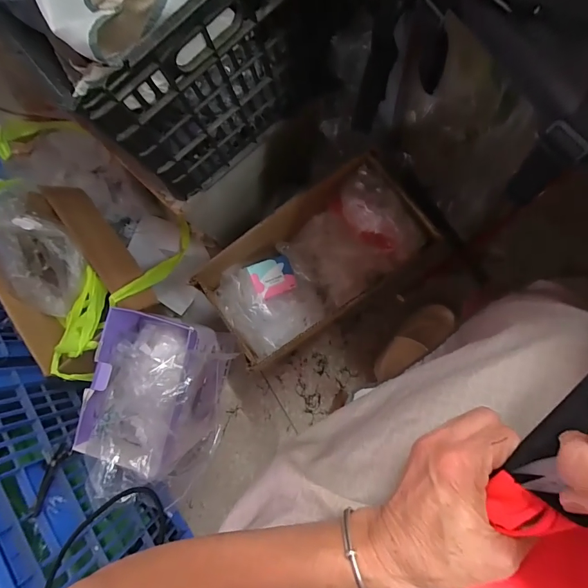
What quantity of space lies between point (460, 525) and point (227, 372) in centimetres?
85.6

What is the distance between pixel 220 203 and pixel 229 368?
0.461 metres

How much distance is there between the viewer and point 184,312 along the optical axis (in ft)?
3.471

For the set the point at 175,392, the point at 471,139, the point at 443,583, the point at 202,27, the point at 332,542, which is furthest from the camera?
the point at 471,139

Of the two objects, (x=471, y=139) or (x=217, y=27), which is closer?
(x=217, y=27)

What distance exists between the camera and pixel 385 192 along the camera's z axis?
28.34 inches

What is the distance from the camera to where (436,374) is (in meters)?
0.372

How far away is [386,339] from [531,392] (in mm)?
667

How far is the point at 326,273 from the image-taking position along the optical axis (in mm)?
862

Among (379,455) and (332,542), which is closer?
(332,542)

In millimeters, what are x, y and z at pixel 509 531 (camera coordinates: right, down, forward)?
(128, 141, 220)

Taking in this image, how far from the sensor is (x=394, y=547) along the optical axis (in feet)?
0.756

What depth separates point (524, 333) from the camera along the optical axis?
0.344 metres

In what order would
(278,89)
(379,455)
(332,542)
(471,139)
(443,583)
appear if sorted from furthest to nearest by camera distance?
(471,139)
(278,89)
(379,455)
(332,542)
(443,583)

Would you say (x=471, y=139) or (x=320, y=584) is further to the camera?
(x=471, y=139)

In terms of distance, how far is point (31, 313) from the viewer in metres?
0.897

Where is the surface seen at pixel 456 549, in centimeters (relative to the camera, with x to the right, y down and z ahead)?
(9.5, 14.9, 21.6)

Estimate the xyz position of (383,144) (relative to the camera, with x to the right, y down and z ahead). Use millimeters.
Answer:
(184, -308, 761)

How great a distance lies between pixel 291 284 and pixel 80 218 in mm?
521

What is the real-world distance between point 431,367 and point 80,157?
1.209 metres

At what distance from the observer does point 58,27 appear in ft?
1.227

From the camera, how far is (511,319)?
1.214 feet

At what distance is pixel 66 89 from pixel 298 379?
2.634 ft
